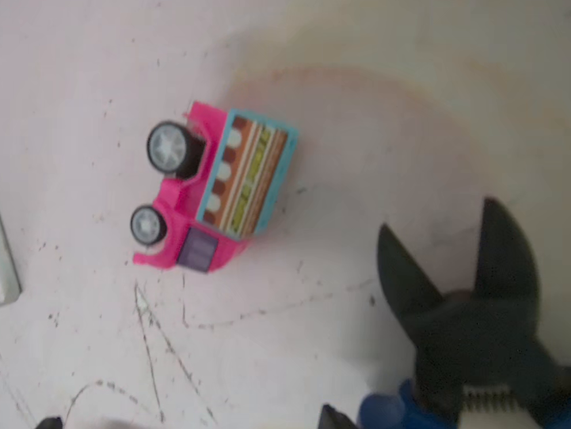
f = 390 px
| lens-to-pixel 463,186 distance (m) | 0.109 |
| spatial distance pixel 118,8 to pixel 67,17 (m) | 0.027 |
| farther from camera (pixel 174,21 vs pixel 0,428) | pixel 0,428 |
| depth reading for pixel 116,228 (m) | 0.142 |
